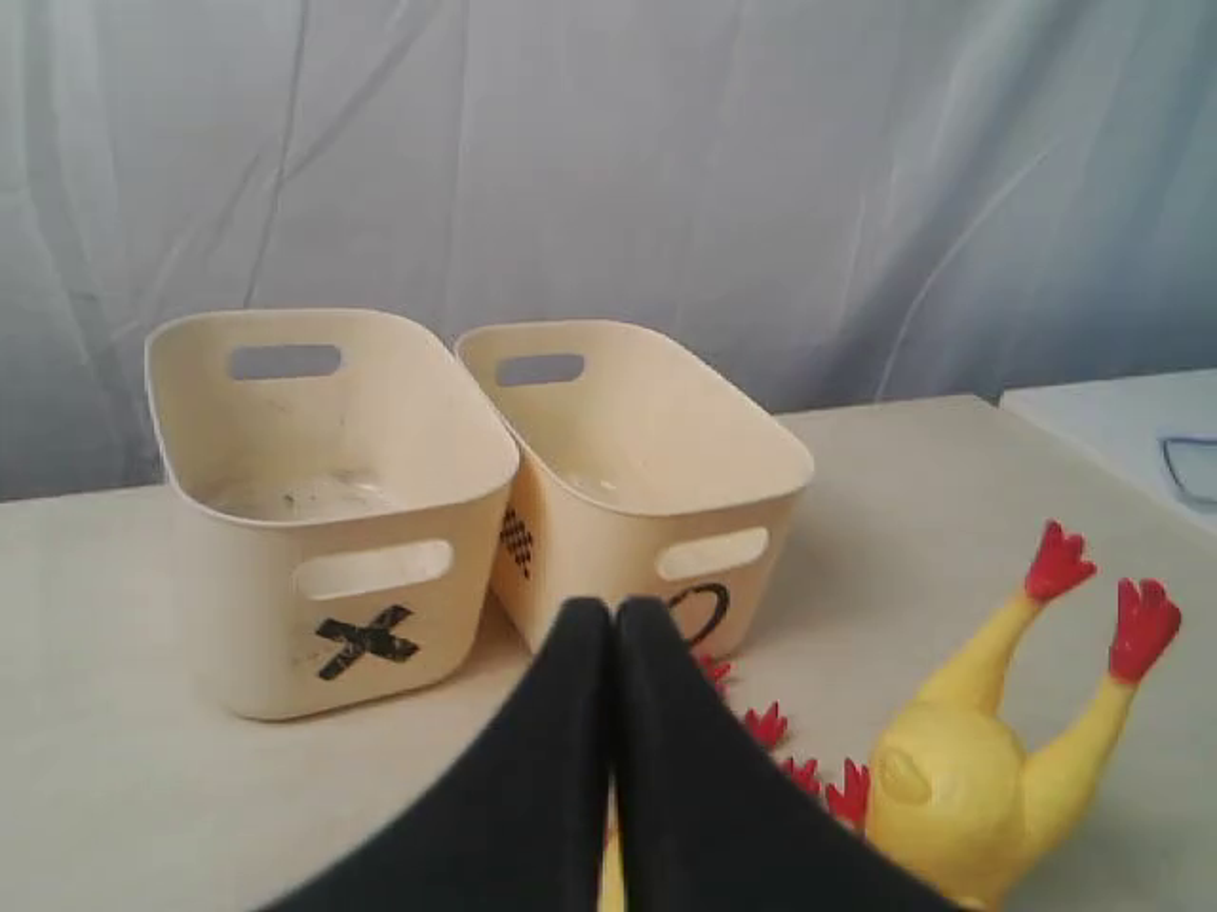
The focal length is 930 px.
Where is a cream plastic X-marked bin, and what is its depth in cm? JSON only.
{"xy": [339, 464], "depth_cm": 69.9}
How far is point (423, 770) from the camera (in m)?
0.503
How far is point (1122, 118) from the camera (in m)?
1.067
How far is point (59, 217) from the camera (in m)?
0.689
